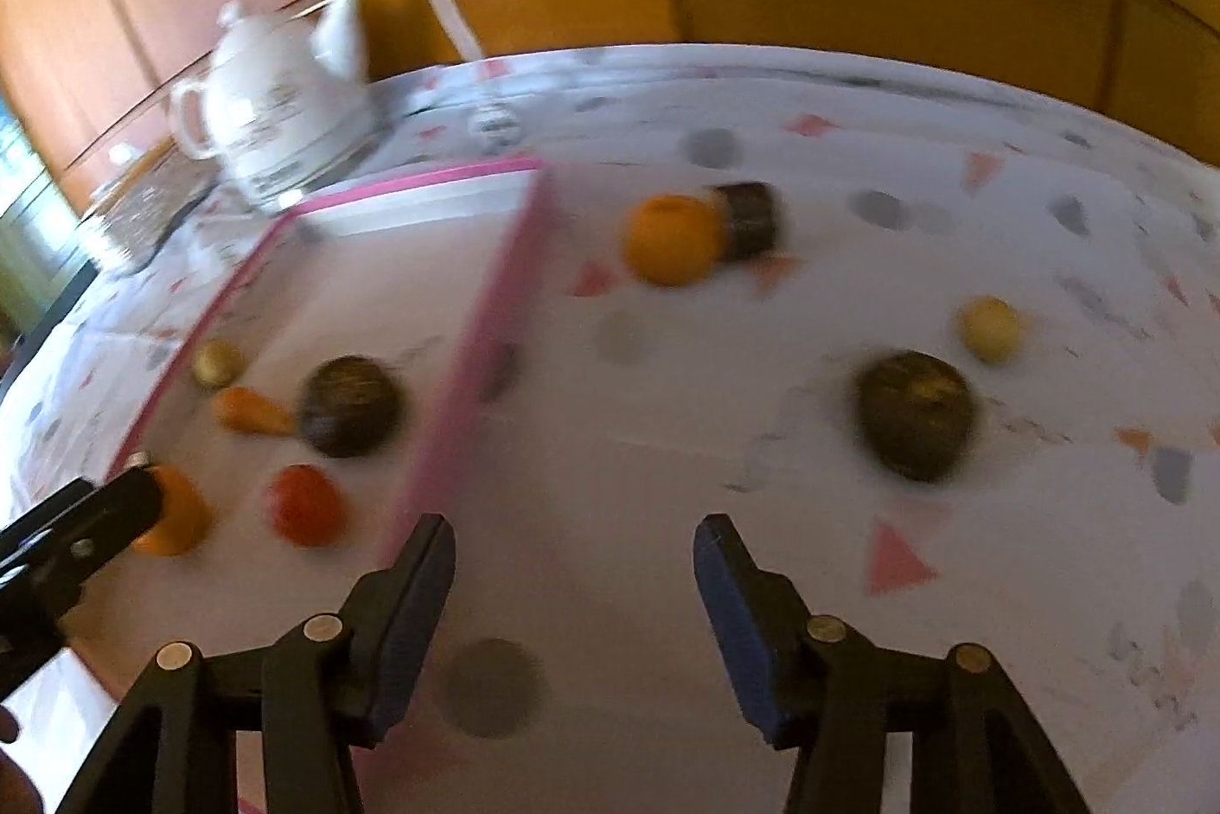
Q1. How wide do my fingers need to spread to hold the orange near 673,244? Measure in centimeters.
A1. roughly 4.2 centimeters

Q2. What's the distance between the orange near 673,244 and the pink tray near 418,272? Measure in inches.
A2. My estimate is 5.2 inches.

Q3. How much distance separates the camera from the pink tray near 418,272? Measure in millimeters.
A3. 265 millimeters from the camera.

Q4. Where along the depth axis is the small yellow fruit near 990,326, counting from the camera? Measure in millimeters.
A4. I'd say 162 millimeters.

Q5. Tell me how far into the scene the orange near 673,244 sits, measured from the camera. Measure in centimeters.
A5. Looks like 20.9 centimeters.

